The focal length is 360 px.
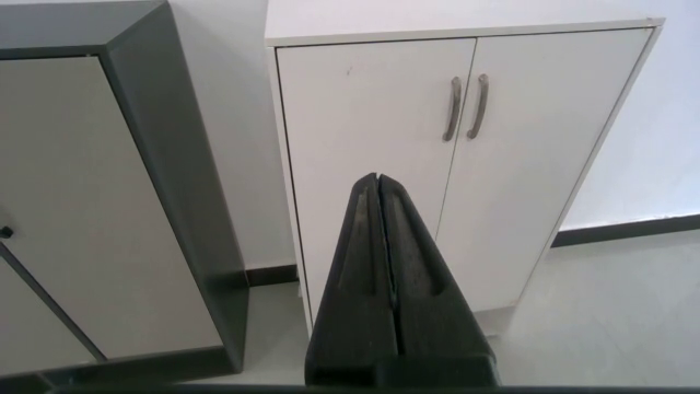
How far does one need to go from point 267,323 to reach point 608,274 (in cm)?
88.0

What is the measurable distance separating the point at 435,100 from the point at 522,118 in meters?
0.12

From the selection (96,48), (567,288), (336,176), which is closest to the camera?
(96,48)

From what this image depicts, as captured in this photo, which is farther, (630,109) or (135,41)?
(630,109)

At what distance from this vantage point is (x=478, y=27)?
0.37m

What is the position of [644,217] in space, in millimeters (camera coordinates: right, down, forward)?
(832, 49, 1007)

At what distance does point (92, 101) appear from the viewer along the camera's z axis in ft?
1.18

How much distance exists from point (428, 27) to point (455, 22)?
1.48 inches

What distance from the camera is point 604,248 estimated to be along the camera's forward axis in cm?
97.8

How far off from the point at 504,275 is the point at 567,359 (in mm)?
295

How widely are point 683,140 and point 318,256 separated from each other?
35.82 inches

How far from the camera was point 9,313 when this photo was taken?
1.715 feet

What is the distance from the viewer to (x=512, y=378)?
737 mm

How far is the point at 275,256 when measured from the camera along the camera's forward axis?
2.846 ft

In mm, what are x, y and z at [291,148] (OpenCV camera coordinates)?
(-72, -62, 427)

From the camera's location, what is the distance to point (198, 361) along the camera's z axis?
707 mm

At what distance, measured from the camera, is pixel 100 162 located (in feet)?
1.32

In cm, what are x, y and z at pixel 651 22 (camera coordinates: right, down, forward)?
(32.9, -19.5, 39.1)

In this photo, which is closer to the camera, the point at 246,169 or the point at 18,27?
the point at 18,27

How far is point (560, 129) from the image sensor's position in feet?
1.54

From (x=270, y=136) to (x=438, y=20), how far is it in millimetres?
383

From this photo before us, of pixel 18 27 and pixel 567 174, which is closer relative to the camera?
pixel 18 27

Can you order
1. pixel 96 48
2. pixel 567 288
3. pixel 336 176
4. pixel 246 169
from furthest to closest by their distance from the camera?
pixel 567 288 > pixel 246 169 > pixel 336 176 > pixel 96 48
